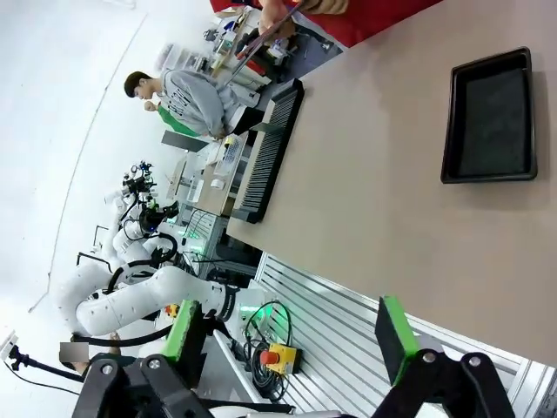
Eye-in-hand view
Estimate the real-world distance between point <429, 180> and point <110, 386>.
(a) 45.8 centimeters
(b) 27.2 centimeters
(a) 45.8 centimeters
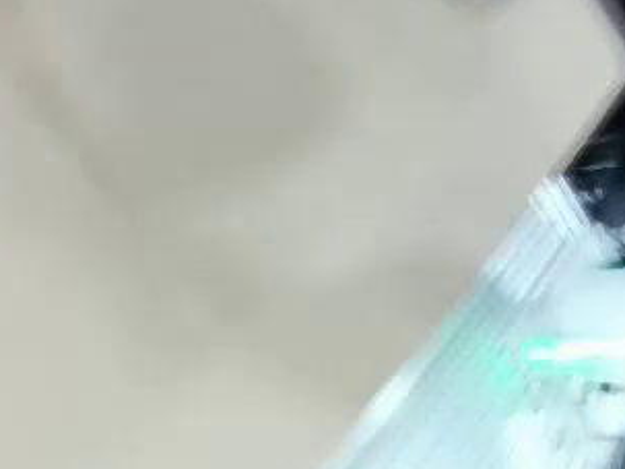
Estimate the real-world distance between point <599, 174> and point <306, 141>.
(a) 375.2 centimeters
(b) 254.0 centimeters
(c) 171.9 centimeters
(c) 171.9 centimeters
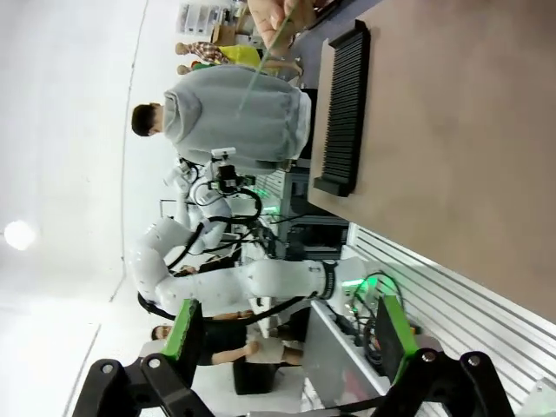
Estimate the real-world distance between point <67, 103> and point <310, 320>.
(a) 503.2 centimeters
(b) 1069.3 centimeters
(a) 503.2 centimeters
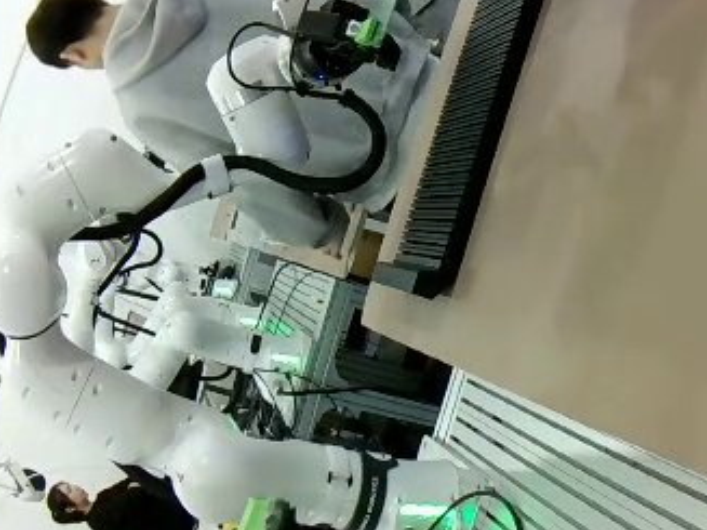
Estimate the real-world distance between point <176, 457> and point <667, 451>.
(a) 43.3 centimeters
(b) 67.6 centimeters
(b) 67.6 centimeters
